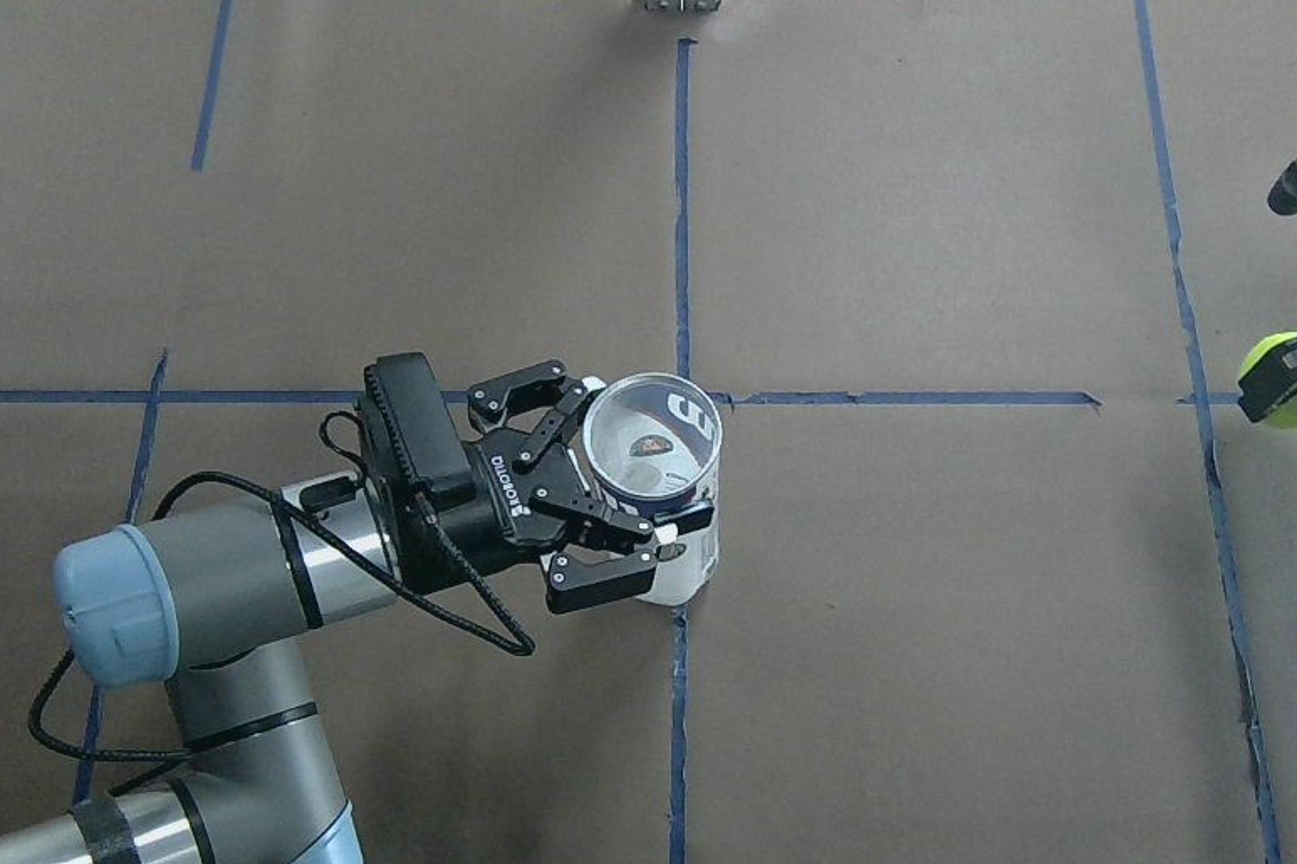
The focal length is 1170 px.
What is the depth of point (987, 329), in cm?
92.5
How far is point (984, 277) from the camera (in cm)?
93.9
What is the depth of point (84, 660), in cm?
55.1
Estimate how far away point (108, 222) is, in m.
0.94
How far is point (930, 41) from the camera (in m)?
1.02
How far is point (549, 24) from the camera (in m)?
1.03
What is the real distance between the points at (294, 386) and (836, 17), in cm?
56.3
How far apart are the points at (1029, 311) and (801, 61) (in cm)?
30.6
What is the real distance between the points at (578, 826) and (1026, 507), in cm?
39.6
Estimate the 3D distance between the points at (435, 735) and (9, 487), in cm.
37.4
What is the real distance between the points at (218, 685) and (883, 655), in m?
0.43
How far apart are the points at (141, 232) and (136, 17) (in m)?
0.23
